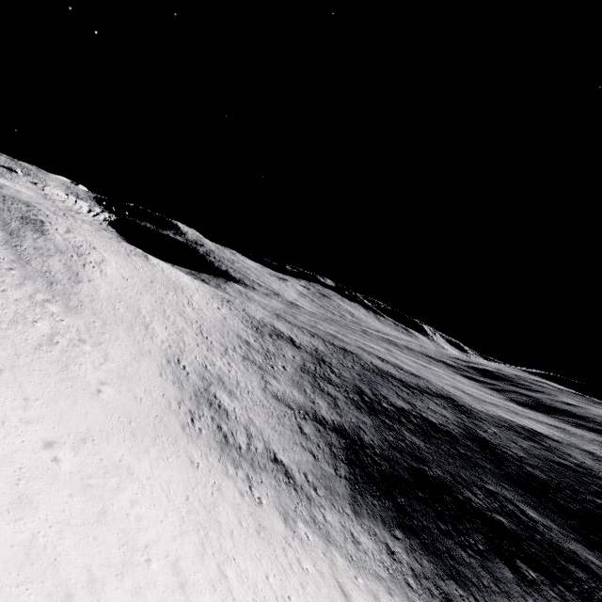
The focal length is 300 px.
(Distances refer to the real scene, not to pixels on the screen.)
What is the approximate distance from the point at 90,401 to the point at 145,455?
208 inches

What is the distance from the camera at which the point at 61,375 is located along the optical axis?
66.4ft

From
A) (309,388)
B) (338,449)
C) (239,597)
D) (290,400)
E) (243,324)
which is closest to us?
(239,597)

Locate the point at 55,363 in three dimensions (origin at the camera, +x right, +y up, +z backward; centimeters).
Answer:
(-1694, -431, -2073)

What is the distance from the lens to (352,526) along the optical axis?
2809 centimetres

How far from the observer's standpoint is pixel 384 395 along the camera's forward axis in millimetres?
61875

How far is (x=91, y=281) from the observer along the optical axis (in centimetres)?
3378

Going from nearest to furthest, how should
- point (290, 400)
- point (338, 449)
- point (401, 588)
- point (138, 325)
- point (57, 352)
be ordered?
point (57, 352) → point (401, 588) → point (138, 325) → point (338, 449) → point (290, 400)

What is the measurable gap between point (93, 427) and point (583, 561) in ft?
164

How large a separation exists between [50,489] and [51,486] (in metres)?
0.19

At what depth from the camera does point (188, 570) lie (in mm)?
13547

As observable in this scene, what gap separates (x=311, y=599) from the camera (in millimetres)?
17406

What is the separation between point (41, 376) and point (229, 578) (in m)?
15.9

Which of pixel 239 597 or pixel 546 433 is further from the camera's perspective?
pixel 546 433

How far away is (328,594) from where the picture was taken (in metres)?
18.7

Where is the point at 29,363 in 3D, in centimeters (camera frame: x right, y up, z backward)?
(-1693, -390, -1878)

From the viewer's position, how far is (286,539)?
71.5ft

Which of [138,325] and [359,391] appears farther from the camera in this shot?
[359,391]

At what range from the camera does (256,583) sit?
15938 millimetres

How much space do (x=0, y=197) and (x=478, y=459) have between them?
75331mm

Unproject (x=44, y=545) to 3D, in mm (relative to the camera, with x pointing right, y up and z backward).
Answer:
(-8409, -8008, -9875)

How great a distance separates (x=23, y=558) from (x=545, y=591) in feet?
132

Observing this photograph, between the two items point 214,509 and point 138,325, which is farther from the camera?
point 138,325
